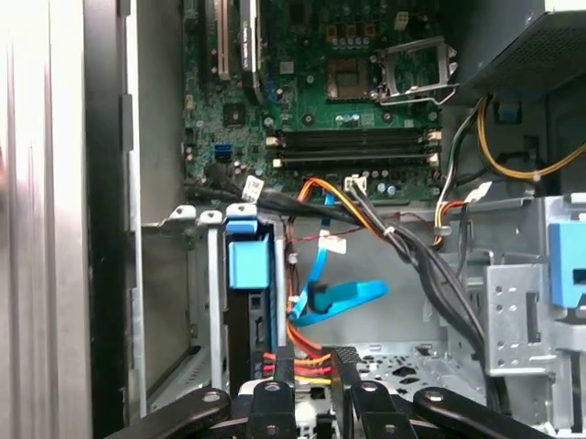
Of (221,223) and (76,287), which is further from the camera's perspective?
(76,287)

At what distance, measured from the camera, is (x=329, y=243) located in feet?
0.981

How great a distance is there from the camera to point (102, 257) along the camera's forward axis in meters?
0.193

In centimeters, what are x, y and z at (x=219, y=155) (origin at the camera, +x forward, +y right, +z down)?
(34.2, -6.7, -6.4)

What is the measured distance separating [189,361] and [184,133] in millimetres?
205

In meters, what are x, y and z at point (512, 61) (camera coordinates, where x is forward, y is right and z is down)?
(0.262, 0.161, -0.118)

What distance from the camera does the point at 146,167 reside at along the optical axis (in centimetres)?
26.3

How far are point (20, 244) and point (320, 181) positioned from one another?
31.8cm

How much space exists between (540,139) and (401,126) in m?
0.138

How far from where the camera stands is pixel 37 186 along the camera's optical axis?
375 millimetres

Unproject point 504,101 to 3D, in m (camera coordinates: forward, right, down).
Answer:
(0.348, 0.207, -0.118)

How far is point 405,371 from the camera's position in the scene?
0.310 metres

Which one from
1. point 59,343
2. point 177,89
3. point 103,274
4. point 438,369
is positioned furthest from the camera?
point 59,343

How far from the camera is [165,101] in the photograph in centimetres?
30.4

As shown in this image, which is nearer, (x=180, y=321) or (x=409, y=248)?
(x=409, y=248)

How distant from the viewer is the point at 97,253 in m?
0.193

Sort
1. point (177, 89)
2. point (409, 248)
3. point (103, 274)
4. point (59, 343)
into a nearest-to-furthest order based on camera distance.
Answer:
point (103, 274) < point (409, 248) < point (177, 89) < point (59, 343)

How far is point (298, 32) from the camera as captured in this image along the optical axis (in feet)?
1.146

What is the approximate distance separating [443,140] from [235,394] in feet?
0.953

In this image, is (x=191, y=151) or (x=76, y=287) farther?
(x=76, y=287)

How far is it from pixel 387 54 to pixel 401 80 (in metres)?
0.028

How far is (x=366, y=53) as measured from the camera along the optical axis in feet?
1.132

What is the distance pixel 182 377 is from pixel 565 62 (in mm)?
366
